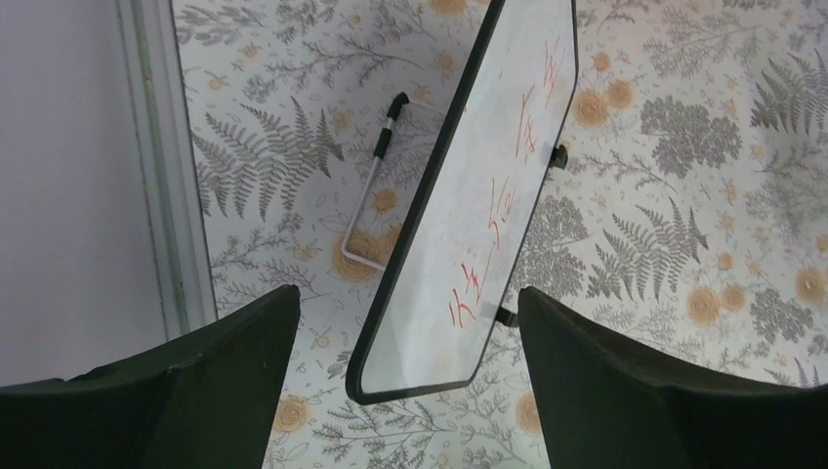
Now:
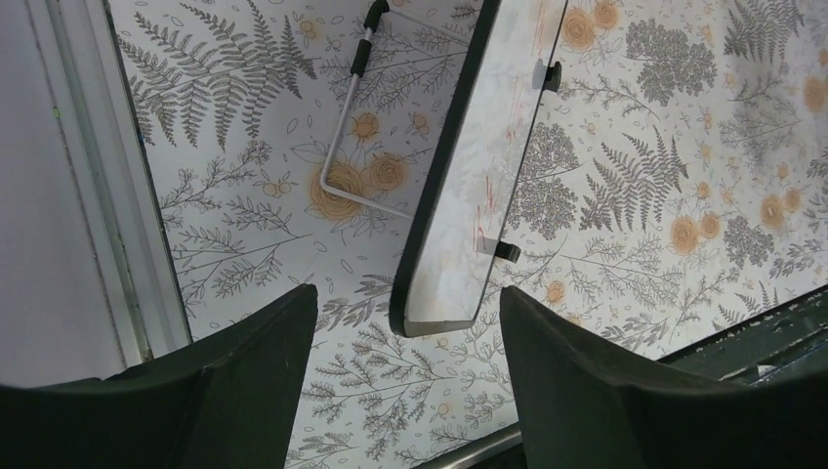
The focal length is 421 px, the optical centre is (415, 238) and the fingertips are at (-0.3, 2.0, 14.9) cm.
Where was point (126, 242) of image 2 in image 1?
[185, 292]
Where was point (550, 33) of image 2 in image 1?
[557, 115]
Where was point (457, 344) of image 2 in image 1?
[458, 399]
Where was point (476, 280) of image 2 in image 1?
[474, 342]
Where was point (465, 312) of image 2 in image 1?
[460, 373]
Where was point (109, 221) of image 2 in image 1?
[175, 274]
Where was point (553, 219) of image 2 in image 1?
[559, 286]
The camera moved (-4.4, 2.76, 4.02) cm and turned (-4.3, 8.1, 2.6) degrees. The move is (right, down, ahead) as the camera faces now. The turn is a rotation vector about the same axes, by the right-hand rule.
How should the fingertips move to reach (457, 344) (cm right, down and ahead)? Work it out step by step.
In image 1: (458, 399)
Lens distortion: small
Without the rotation = (458, 399) rotated by (4.3, -8.1, -2.6) degrees = (404, 362)
Disparity in x = 404 - 457 = -53 px
Pixels from centre = 404 - 415 = -11 px
Depth = (focal length * move right - pixels from centre * move ahead) / disparity = (421 * (-4.4) - (-11) * 4.02) / (-53) = (-1852.4 - (-44.22)) / (-53) = -1808.18 / (-53) = 34.1 cm
Right of the camera = (x - centre x) * depth / focal length = (457 - 415) * 34.1 / 421 = 3.4 cm
Down from the camera = (y - centre y) * depth / focal length = (344 - 238) * 34.1 / 421 = 8.6 cm
From the fingertips = (right, down, depth) - fingertips = (3.4, 8.6, 34.1) - (-0.3, 2.0, 14.9) = (3.7, 6.6, 19.2) cm
Between the fingers? no
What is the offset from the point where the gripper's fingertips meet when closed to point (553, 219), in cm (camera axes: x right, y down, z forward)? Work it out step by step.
In image 1: (559, 286)
Lens distortion: small
Without the rotation = (559, 286) rotated by (4.3, -8.1, -2.6) degrees = (496, 248)
Disparity in x = 496 - 553 = -57 px
Pixels from centre = 496 - 415 = 81 px
Depth = (focal length * move right - pixels from centre * move ahead) / disparity = (421 * (-4.4) - 81 * 4.02) / (-57) = (-1852.4 - 325.62) / (-57) = -2178.02 / (-57) = 38.2 cm
Right of the camera = (x - centre x) * depth / focal length = (553 - 415) * 38.2 / 421 = 12.5 cm
Down from the camera = (y - centre y) * depth / focal length = (219 - 238) * 38.2 / 421 = -1.7 cm
From the fingertips = (right, down, depth) - fingertips = (12.5, -1.7, 38.2) - (-0.3, 2.0, 14.9) = (12.8, -3.7, 23.3) cm
Between the fingers? no
